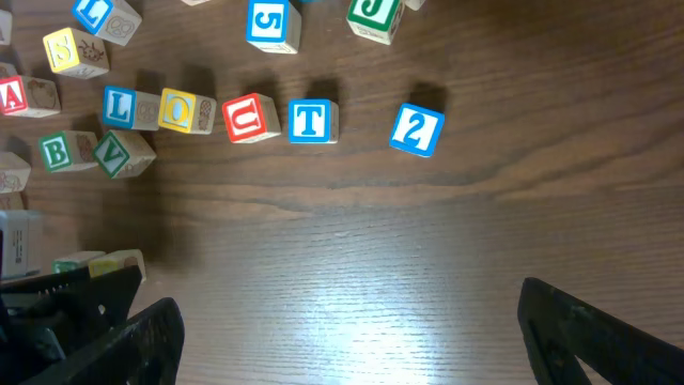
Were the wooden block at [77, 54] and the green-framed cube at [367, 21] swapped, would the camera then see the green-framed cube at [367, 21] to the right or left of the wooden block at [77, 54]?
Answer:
Left
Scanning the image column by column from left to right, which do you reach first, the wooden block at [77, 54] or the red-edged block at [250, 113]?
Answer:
The wooden block
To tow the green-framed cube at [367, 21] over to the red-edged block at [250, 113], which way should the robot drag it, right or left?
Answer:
Left
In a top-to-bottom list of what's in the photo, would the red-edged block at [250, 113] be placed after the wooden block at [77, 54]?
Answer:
Yes
